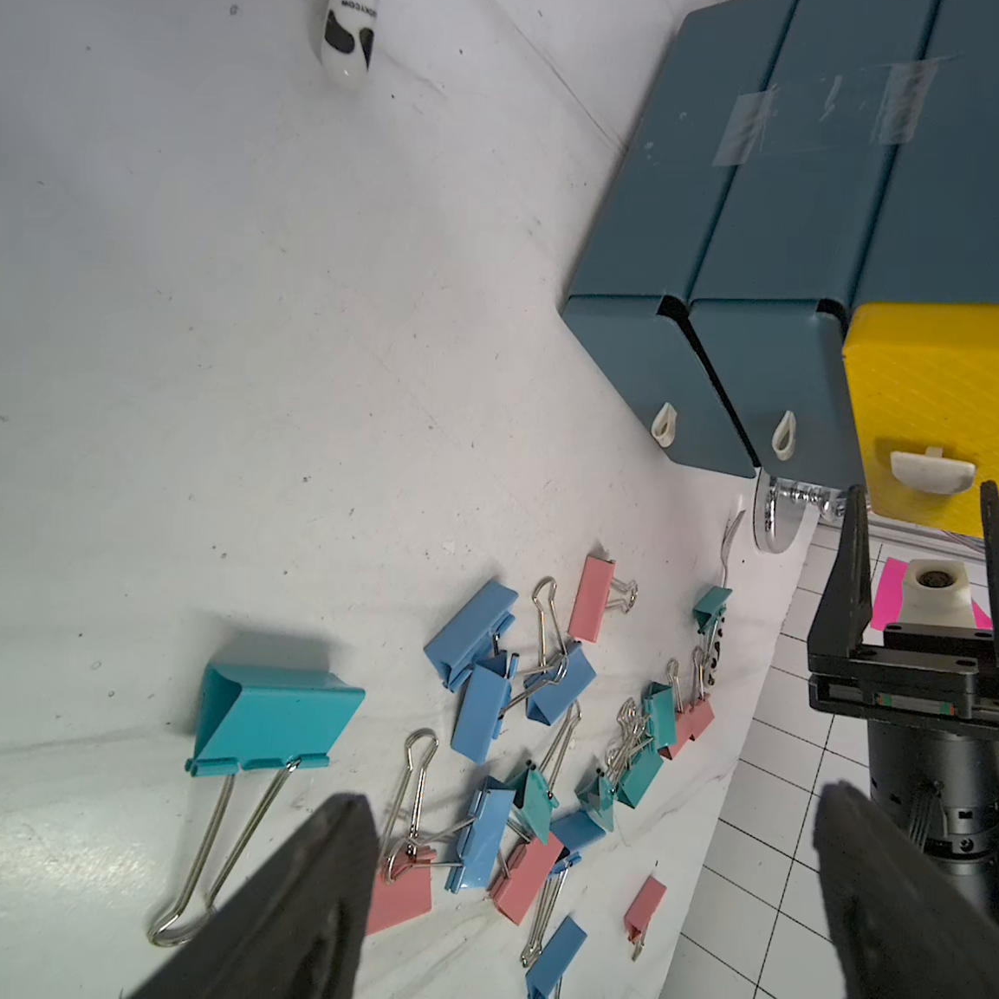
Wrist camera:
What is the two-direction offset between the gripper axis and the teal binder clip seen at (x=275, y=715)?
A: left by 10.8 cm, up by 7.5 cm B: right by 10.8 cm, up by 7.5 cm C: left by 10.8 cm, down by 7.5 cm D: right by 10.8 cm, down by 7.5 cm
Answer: C
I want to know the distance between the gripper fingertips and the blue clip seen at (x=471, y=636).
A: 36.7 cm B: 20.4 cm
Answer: B
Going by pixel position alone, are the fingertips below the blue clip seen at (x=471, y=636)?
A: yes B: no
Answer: A
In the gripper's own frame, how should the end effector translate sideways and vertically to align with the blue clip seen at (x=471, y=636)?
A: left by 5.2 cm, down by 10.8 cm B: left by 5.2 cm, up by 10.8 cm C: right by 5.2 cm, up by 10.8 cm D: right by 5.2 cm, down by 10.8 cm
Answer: A
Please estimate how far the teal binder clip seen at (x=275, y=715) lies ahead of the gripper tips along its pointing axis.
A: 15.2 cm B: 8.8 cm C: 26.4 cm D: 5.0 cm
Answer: B
